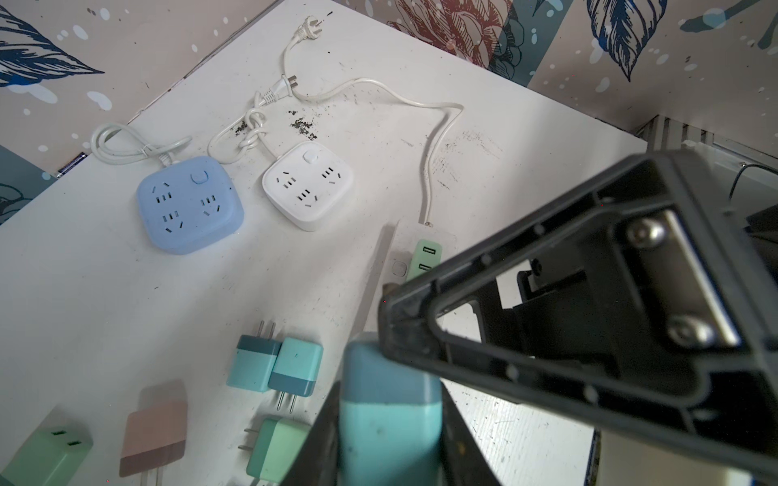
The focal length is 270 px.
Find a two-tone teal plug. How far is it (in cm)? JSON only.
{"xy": [257, 350], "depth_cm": 27.3}
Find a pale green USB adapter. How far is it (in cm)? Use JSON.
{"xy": [425, 260], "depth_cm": 26.8}
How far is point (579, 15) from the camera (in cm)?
42.2
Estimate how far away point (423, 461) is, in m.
0.067
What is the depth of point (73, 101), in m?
0.369
